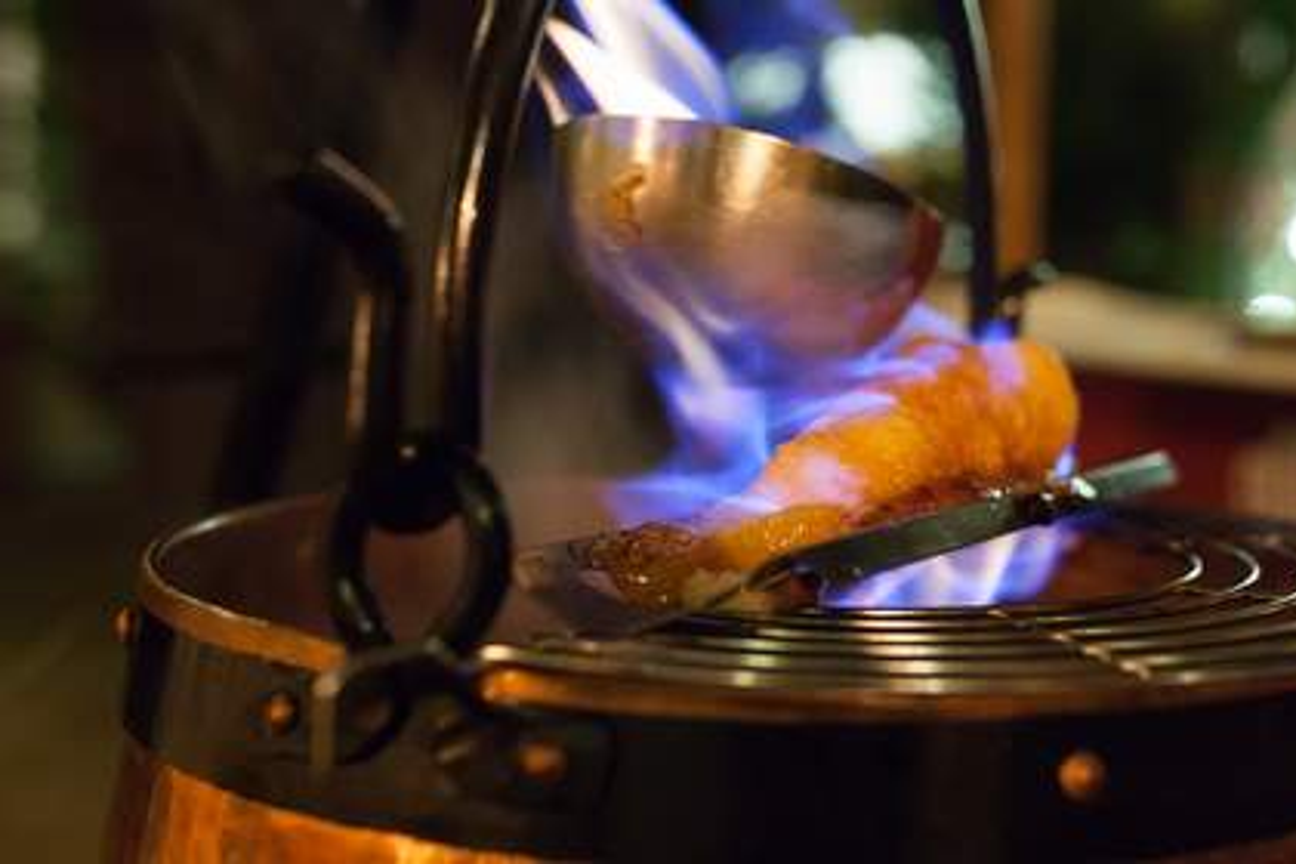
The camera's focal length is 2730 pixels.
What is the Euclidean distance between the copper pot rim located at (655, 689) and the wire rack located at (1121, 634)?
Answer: 0.116 m
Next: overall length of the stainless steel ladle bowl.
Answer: 0.094 m
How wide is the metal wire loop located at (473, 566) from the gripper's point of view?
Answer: 0.044 m
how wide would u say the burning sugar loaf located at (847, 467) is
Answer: 0.061 m
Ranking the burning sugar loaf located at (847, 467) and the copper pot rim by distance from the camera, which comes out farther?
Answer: the burning sugar loaf
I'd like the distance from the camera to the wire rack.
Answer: 0.611 m
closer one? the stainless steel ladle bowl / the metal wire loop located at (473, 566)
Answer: the metal wire loop
